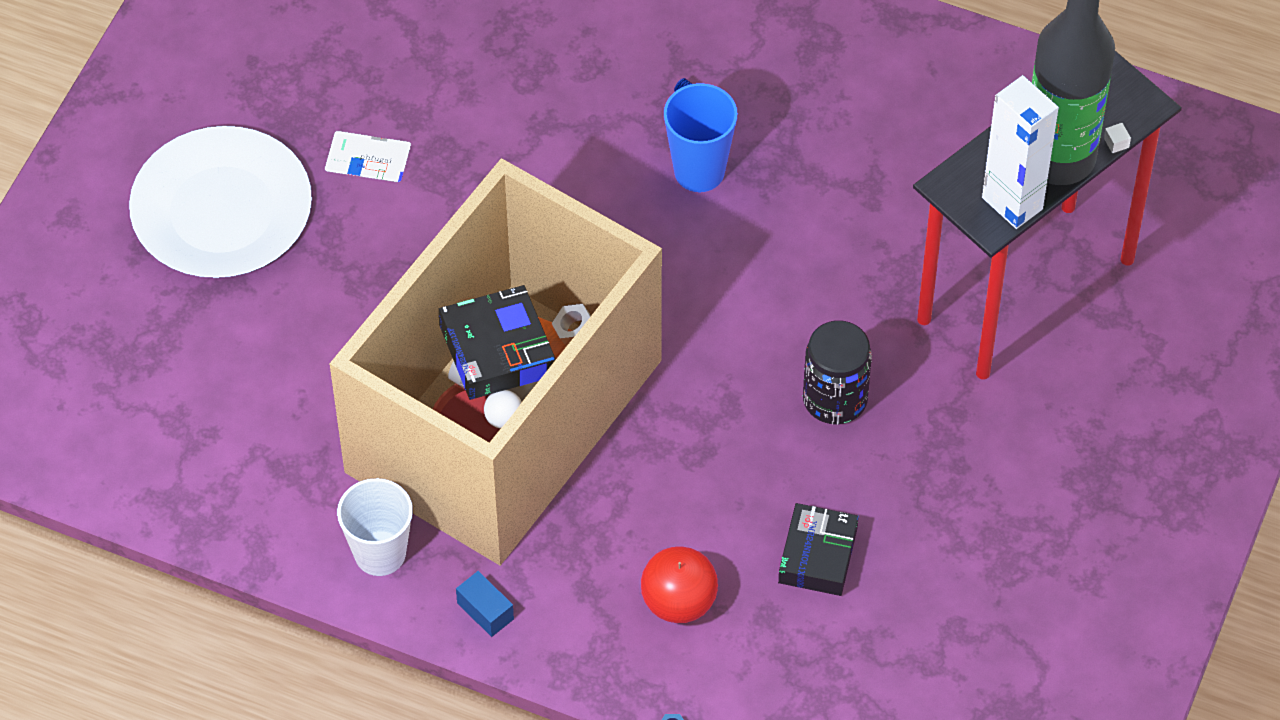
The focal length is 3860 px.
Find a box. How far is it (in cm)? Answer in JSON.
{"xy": [818, 549], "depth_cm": 397.5}
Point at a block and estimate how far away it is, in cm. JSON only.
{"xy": [484, 604], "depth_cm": 394.0}
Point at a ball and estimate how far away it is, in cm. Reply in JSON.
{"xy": [501, 407], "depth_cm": 392.9}
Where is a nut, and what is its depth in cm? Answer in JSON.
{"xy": [569, 318], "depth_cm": 405.0}
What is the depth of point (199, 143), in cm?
425.9
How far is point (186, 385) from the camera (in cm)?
411.5
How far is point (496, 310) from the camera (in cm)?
396.2
